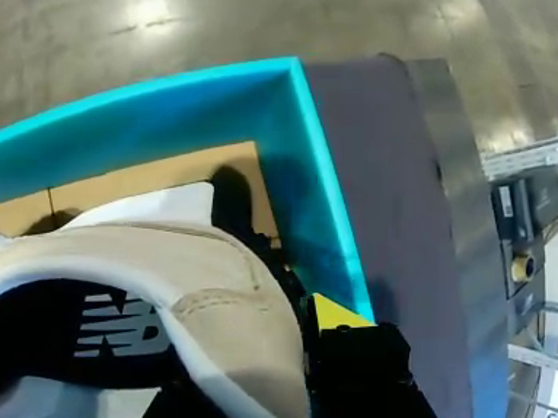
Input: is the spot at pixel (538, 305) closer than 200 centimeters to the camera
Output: Yes
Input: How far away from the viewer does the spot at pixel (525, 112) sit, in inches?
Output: 60.5
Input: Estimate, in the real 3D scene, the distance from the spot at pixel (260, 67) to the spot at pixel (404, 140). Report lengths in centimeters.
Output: 23.8
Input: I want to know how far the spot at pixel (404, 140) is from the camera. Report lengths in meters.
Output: 0.331
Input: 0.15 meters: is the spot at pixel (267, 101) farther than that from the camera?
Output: Yes
